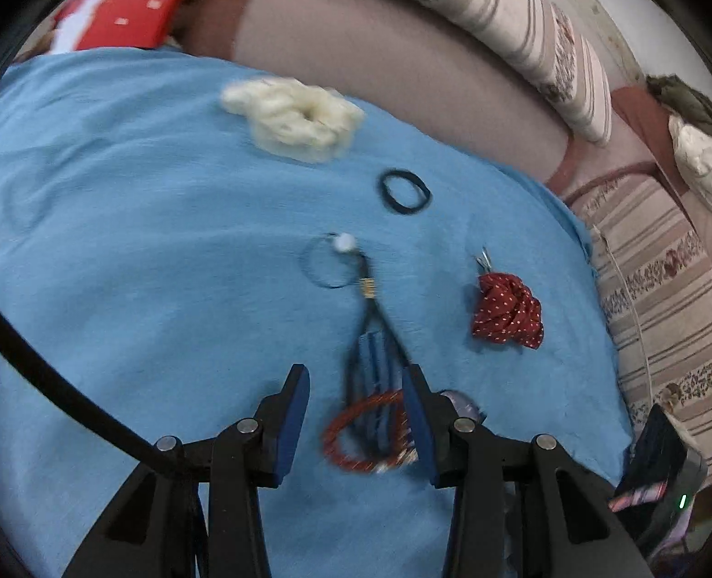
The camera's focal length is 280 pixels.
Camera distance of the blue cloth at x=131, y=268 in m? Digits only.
0.110

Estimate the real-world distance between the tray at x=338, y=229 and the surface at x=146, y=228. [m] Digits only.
not in frame

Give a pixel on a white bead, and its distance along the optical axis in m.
x=344, y=243, 0.180 metres

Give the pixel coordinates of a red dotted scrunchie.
x=507, y=316

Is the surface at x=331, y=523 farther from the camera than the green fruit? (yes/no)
not in this picture

